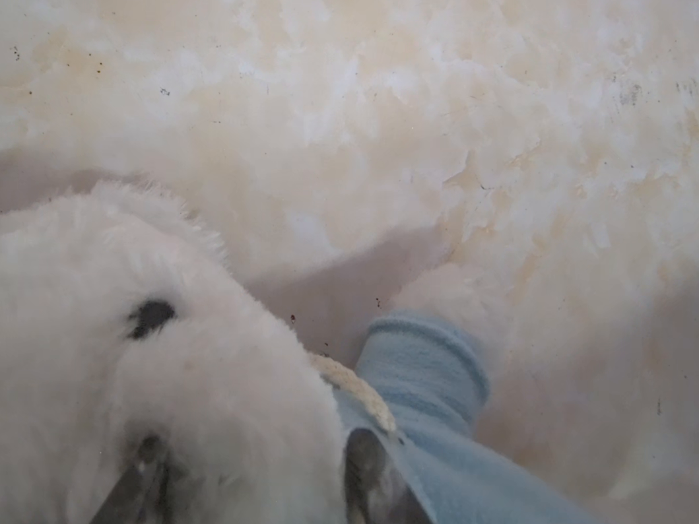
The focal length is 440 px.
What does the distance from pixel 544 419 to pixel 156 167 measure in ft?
0.714

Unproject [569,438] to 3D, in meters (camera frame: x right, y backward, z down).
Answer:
(0.104, -0.261, 0.080)

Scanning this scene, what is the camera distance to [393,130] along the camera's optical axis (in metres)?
0.218

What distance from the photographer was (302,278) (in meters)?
0.187

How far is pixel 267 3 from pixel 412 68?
0.263 feet

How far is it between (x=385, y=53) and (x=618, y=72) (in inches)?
7.19

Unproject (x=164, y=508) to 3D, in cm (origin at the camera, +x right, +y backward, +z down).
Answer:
(-3.4, -8.1, 4.2)

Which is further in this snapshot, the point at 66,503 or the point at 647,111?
the point at 647,111

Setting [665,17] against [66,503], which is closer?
[66,503]

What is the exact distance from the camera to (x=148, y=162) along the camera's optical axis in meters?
0.155

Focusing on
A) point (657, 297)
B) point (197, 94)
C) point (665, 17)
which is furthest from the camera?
point (665, 17)

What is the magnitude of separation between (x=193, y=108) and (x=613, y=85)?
0.276 m

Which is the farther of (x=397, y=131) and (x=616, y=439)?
(x=616, y=439)

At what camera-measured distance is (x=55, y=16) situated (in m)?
0.139

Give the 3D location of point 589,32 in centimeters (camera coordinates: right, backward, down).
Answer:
(14.9, -30.8, -14.0)

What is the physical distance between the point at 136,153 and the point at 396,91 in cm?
13.0

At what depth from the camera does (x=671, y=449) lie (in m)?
0.302

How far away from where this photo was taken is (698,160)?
0.354 metres

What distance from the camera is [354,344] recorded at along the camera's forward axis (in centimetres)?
19.8

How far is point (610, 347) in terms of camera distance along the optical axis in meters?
0.285

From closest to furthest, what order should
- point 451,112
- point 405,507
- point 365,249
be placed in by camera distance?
point 405,507
point 365,249
point 451,112

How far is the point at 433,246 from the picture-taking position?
0.225m

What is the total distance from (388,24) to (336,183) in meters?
0.087
